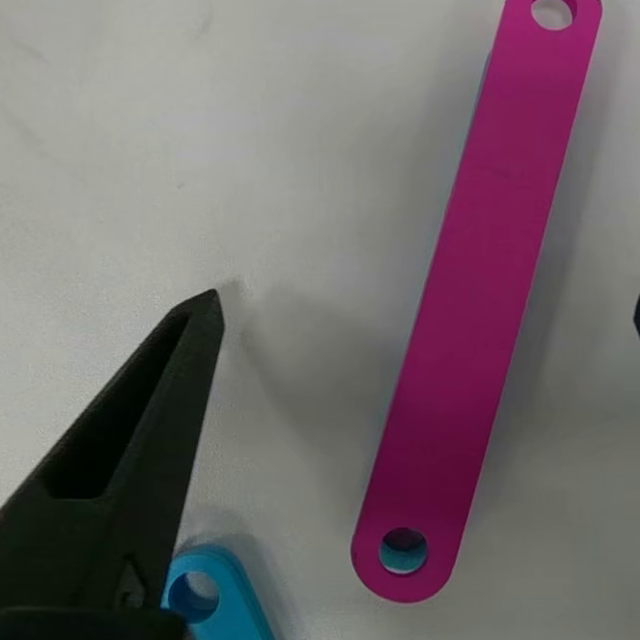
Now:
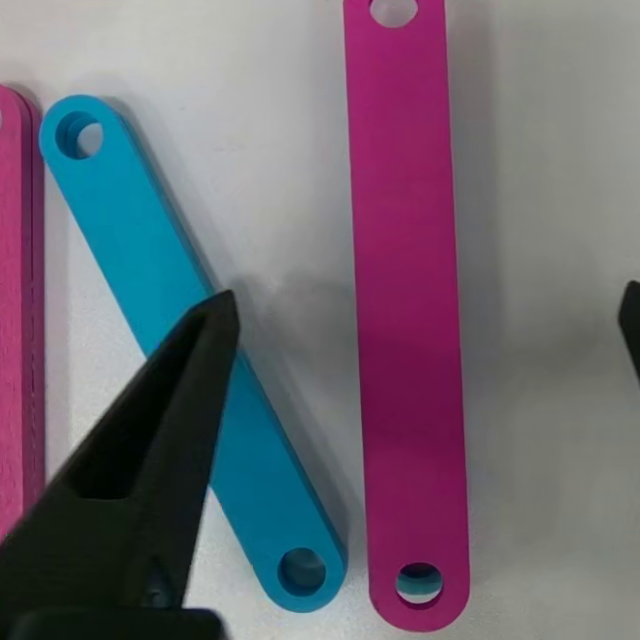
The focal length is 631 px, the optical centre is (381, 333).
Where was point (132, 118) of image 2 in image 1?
[266, 552]
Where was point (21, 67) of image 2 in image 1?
hidden
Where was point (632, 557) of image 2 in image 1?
out of view
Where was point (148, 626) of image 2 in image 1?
on the gripper
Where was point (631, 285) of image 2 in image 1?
on the gripper
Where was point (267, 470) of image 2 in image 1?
out of view
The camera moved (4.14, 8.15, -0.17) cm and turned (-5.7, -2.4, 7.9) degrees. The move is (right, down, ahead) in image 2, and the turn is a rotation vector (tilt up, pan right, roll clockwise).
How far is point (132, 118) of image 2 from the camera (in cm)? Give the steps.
Same point in image 1: (266, 552)
Lens distortion: small
Without the rotation = (266, 552) rotated by (5.7, 2.4, -7.9) degrees = (322, 494)
Shift in y = 494 - 118 = 376 px
Pixels from centre = 494 - 333 = 161 px
Depth = (focal length * move down - pixels from centre * move ahead) / shift = (631 * 8.15 - 161 * (-0.17)) / 376 = (5142.65 - (-27.37)) / 376 = 5170.02 / 376 = 13.8 cm
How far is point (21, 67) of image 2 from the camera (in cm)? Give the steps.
Same point in image 1: hidden, so can't triangulate
Depth by eye ≈ 13.8 cm
